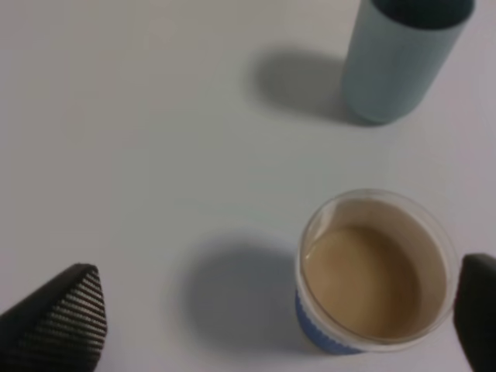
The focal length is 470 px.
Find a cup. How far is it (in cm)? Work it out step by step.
Pixel: (386, 212)
Endpoints: (377, 190), (377, 351)
Apparent span = 351 - 190 = 161 px
Real span ≈ 7.3 cm
Distance from the camera = focal length · real span / apparent span = 470 · 7.3 / 161 = 21.3 cm
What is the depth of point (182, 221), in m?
0.311
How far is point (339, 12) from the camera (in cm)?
42.2
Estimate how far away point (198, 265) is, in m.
0.295
